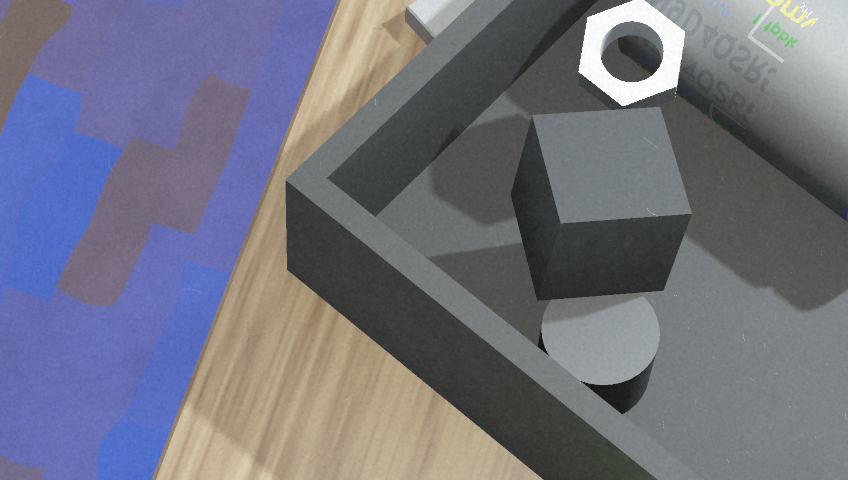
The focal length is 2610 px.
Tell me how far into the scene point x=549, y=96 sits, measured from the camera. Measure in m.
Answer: 1.092 m
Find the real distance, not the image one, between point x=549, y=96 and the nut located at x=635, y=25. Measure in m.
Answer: 0.076 m
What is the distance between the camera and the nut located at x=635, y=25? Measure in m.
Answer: 1.026 m
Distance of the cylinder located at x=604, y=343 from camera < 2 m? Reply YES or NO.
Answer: YES
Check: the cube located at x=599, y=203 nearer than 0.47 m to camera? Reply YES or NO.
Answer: NO
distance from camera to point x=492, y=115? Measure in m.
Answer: 1.086 m
